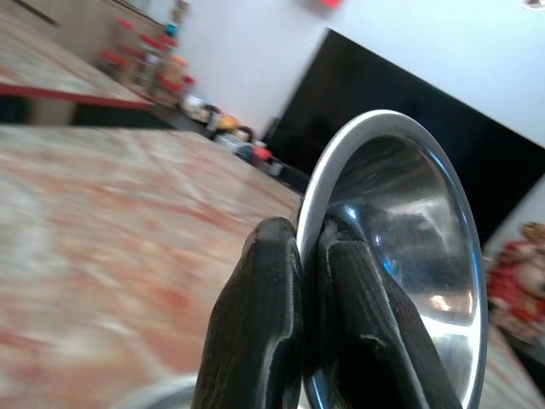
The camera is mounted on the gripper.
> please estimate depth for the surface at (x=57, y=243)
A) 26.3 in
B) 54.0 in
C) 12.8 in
C)
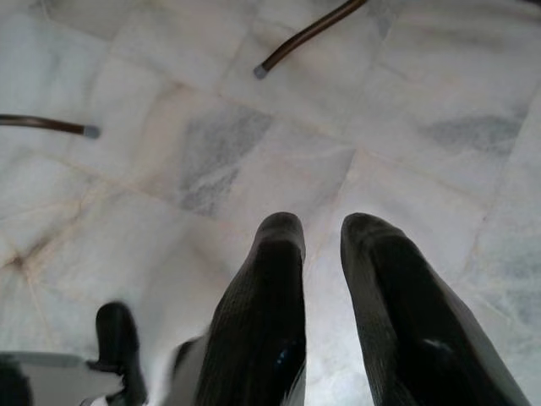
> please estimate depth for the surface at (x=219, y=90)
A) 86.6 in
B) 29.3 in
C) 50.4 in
B)
